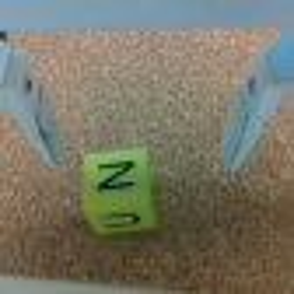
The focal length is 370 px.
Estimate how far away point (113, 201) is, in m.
0.188
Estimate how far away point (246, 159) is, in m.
0.226
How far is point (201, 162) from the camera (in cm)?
22.9
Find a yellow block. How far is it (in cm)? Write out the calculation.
Location: (120, 190)
Edge pixels: (113, 150), (121, 234)
Apparent size = sqrt((121 - 113)^2 + (234 - 150)^2) = 84 px
Real size: about 4.7 cm
Distance from the camera = focal length * real size / apparent size = 370 * 4.7 / 84 = 20.7 cm
